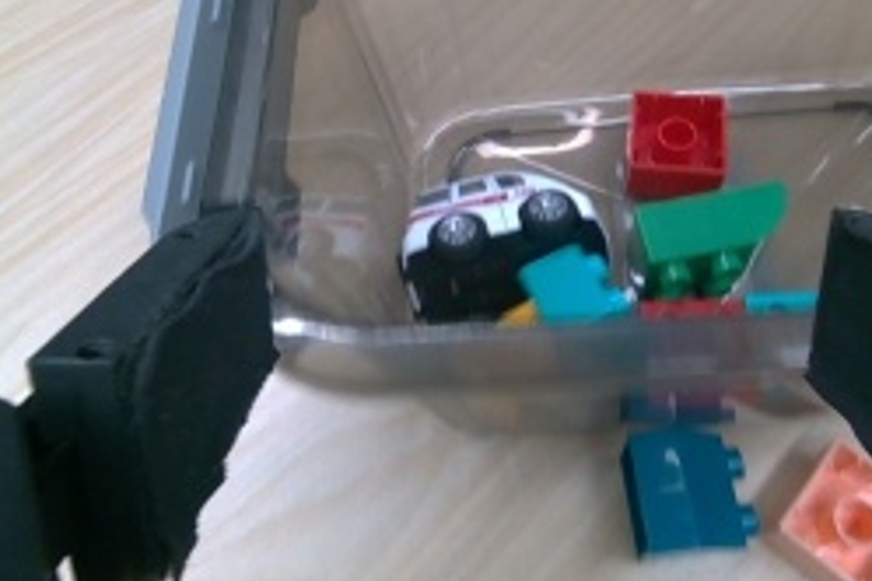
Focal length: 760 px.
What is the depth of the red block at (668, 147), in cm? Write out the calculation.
Actual size ≈ 3.3 cm
Opposite edges: (628, 147), (726, 147)
Size in the image = 726 − 628 = 98 px
Distance from the camera = focal length × actual size / size in the image = 760 × 3.3 / 98 = 25.6 cm
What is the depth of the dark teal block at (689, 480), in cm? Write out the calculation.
Actual size ≈ 3.1 cm
Opposite edges: (685, 428), (695, 547)
Size in the image = √((695 − 685)² + (547 − 428)²) = 119 px
Distance from the camera = focal length × actual size / size in the image = 760 × 3.1 / 119 = 19.8 cm
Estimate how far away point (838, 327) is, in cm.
9.3
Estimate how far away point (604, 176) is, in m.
0.284
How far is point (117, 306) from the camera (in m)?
0.074
